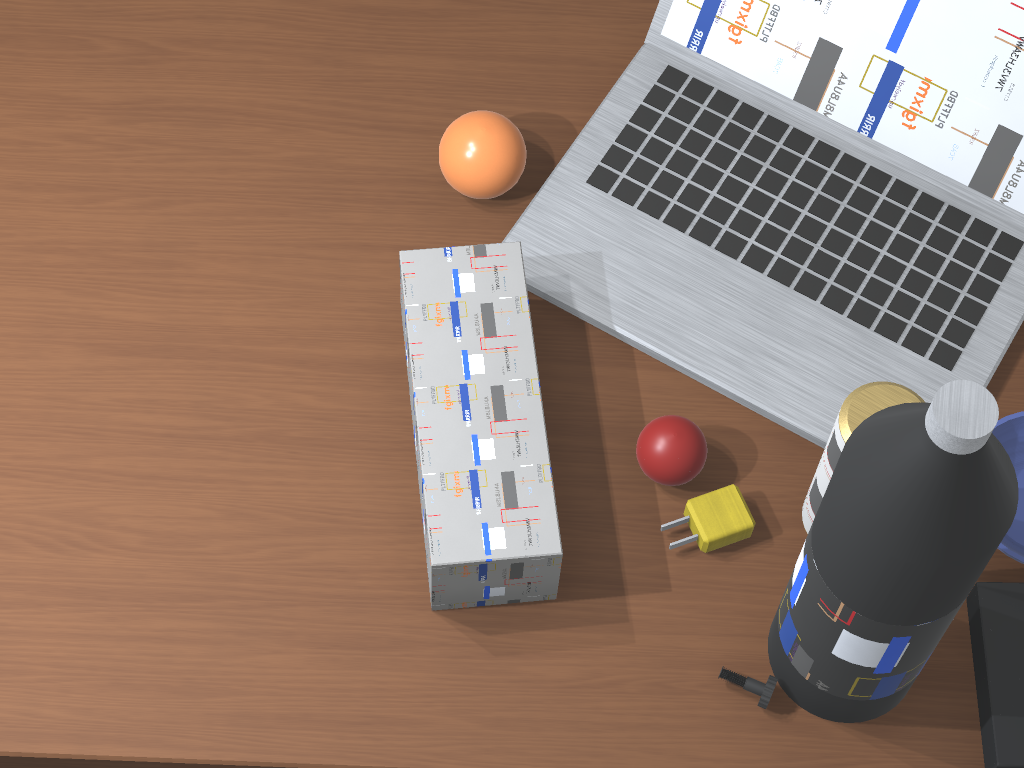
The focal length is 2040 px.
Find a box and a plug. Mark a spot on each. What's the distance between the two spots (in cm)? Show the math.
Box: pixel (479, 427), depth ≈ 117.6 cm
Plug: pixel (715, 519), depth ≈ 120.9 cm
Difference across the image ≈ 15.0 cm
Depth difference = 120.9 − 117.6 = 3.3 cm
Total distance = √(difference across the image² + depth difference²) = √(15.0² + 3.3²) = 15.4 cm
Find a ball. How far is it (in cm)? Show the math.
Position in the image: (671, 450)
Opposite edges: (636, 450), (706, 450)
Size in the image = 706 − 636 = 70 px
Actual size ≈ 4.2 cm
Depth = focal length × actual size / size in the image = 2040 × 4.2 / 70 = 122.4 cm
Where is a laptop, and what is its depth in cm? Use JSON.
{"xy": [800, 200], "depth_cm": 132.3}
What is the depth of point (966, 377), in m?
1.27
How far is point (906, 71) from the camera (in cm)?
130.9
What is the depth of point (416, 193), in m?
1.33
